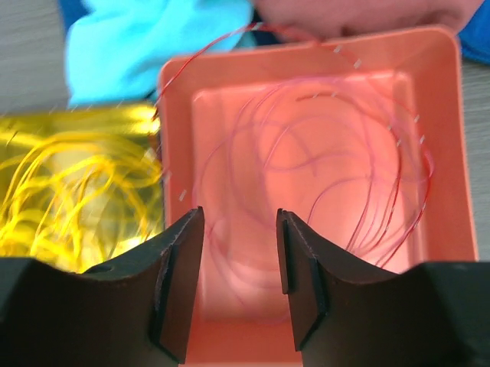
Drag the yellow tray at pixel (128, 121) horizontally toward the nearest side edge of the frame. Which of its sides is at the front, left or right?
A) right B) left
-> B
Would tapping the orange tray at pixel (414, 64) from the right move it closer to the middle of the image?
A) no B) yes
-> B
